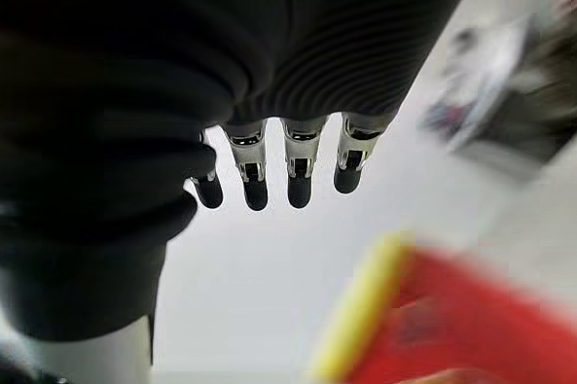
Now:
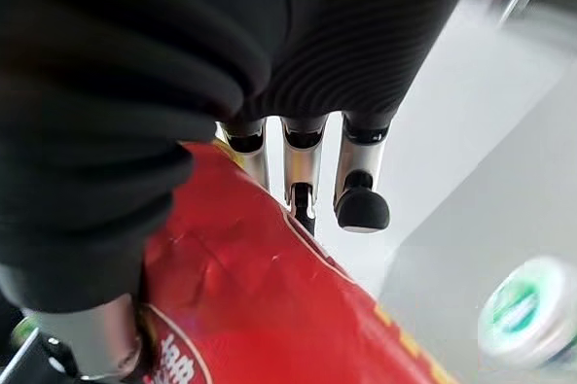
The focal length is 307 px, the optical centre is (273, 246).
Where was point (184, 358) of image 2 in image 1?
out of view
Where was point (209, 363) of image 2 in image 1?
out of view
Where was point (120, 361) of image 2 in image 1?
on the gripper
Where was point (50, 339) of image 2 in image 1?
on the gripper
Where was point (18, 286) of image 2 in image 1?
on the gripper
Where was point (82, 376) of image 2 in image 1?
on the gripper
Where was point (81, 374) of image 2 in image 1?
on the gripper
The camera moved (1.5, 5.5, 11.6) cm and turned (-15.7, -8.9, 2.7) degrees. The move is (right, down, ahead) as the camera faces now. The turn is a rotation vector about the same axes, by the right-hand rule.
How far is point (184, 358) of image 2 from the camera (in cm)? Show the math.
In image 1: out of view, so can't triangulate
Estimated depth ≈ 8.3 cm
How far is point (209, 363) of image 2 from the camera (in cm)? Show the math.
In image 1: out of view, so can't triangulate
Estimated depth ≈ 8.1 cm
